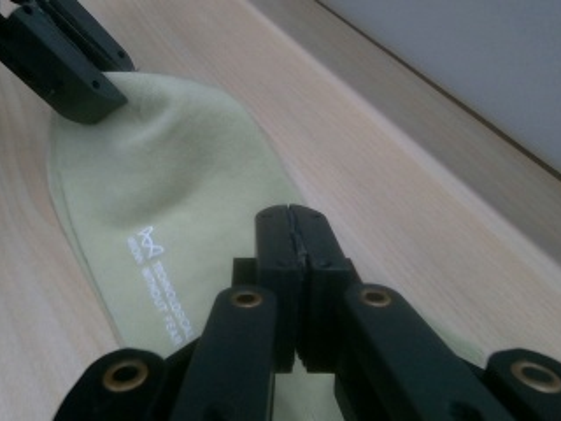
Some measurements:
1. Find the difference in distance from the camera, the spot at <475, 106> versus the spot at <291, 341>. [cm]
Roughly 9.9 cm
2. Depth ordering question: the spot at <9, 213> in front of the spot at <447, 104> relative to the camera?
Yep
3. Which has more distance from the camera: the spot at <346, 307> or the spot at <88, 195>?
The spot at <88, 195>
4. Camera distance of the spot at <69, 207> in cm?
Roughly 14.4 cm
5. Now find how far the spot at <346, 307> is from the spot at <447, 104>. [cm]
Roughly 14.9 cm
